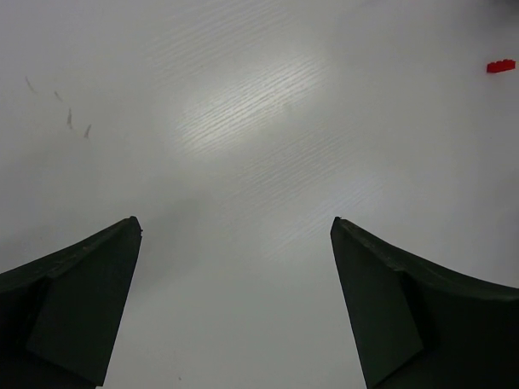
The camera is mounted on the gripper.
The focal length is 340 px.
would 200 mm of forward travel leave the gripper short of the red lego brick @ column 504, row 65
yes
Compute the lateral displacement of the red lego brick @ column 504, row 65 from the center of the fingertips. (in millimeters)
right 320
